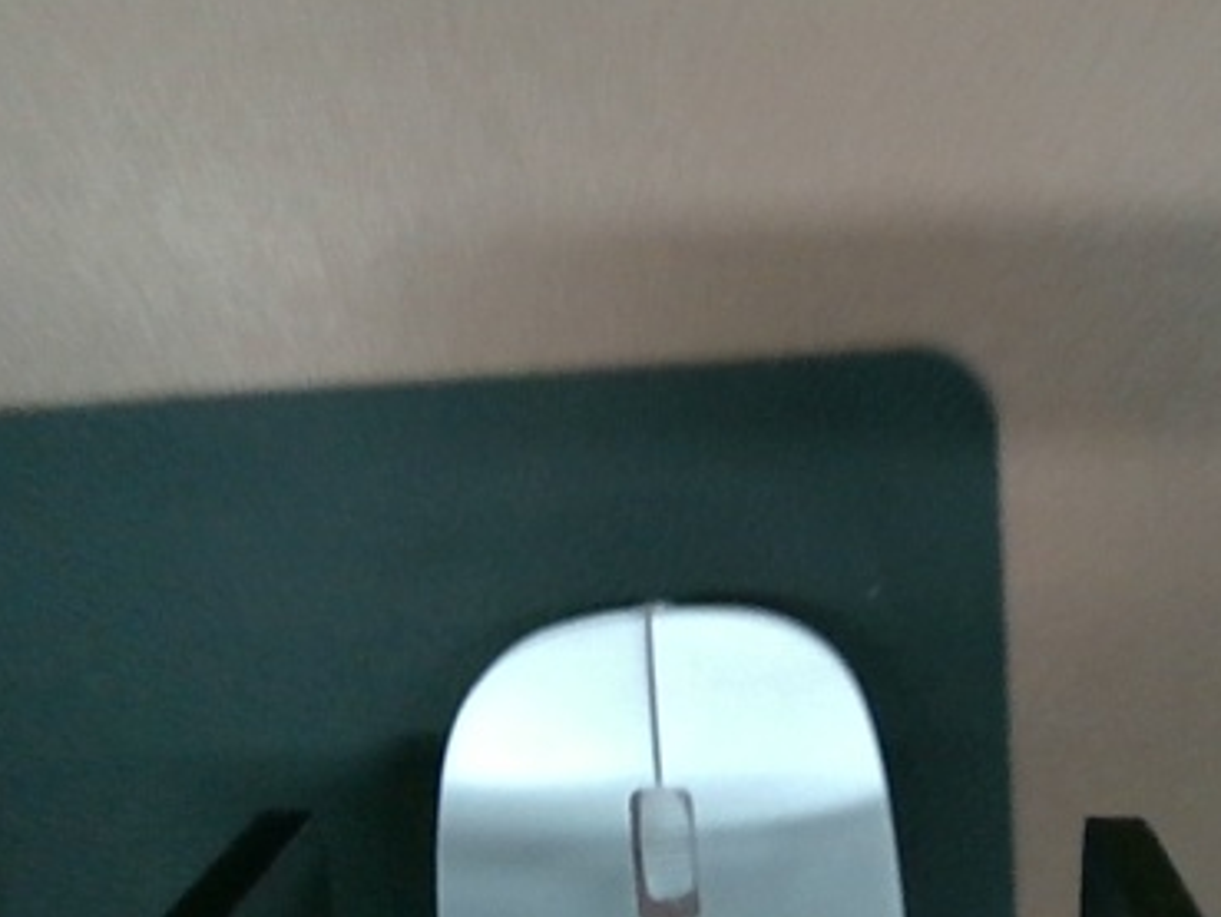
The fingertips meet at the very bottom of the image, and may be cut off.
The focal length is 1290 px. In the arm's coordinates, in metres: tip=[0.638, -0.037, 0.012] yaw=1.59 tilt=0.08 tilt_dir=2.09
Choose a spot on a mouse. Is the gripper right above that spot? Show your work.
Mouse: at (666, 845)
Going straight down, the gripper lands at: (704, 885)
Error right in the picture ≈ -0.004 m
Error up in the picture ≈ 0.005 m
Picture right, in the arm's axes = (cos(yaw), sin(yaw)) = (cos(1.59), sin(1.59)) = (-0.019, 1.000)
Picture up, in the arm's axes = (-sin(yaw), cos(yaw)) = (-1.000, -0.019)
Move = error right × picture right + error up × picture up = -0.004 × (-0.019, 1.000) + 0.005 × (-1.000, -0.019) = (-0.005, -0.004) m
New position = tip + move = (0.638, -0.037) + (-0.005, -0.004) = (0.633, -0.041) m
Distance to move = √((-0.005)² + (-0.004)²) = 0.006 m
Lined up (within 0.02 m)? 0.006 < 0.02, so yes
